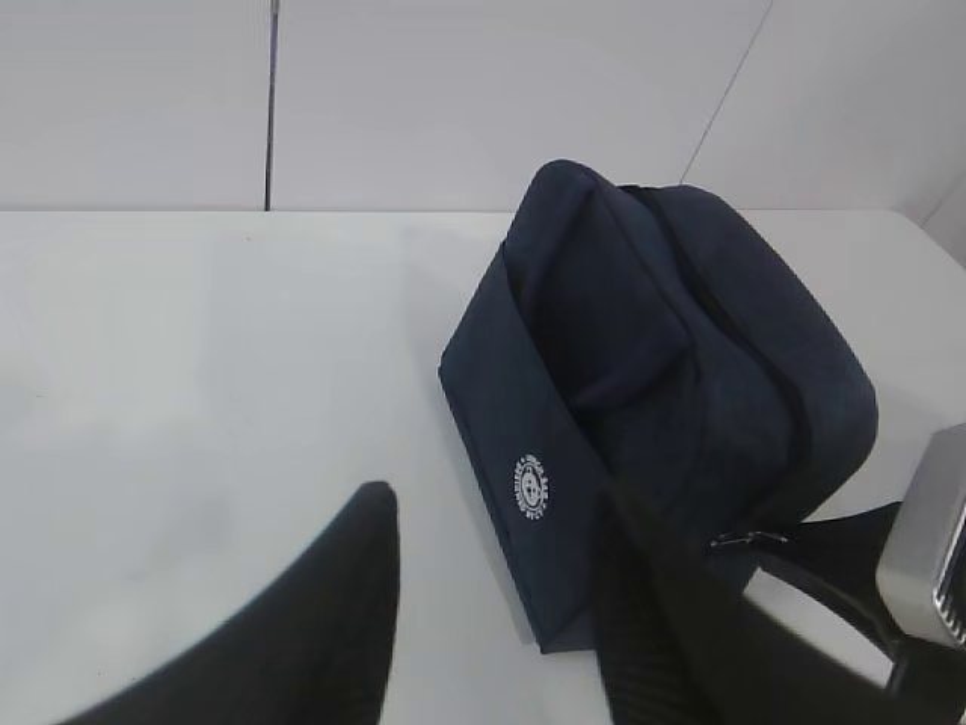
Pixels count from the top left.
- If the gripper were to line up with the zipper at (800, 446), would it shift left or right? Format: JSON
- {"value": "right"}
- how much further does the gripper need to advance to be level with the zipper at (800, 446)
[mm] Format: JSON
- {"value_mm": 177}
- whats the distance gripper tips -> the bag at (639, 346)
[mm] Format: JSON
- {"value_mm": 235}
